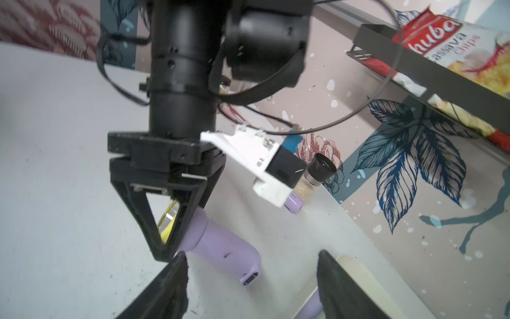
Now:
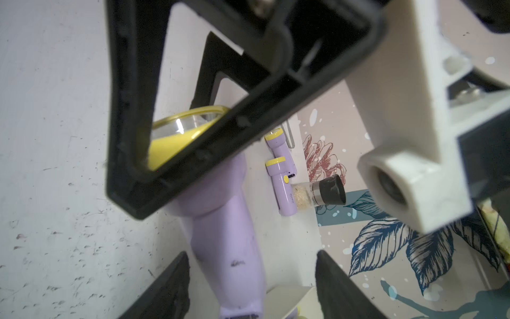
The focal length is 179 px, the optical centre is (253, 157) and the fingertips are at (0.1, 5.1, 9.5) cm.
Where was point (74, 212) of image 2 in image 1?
[120, 294]
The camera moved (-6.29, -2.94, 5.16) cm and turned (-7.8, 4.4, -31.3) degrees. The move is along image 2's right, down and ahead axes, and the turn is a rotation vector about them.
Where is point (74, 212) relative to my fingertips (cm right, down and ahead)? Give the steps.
Same point in image 1: (120, 294)
Lens distortion: small, but non-square pixels can throw off triangulation
Estimated depth ≈ 15.4 cm
Right of the camera ≈ -15.5 cm
Down from the camera ≈ 4.4 cm
Offset = (right, down, depth) − fingertips = (-15.5, 4.4, 15.4) − (0.1, 5.1, 9.5) = (-15.6, -0.7, 5.9) cm
Would closing now pinch that exact spot? no
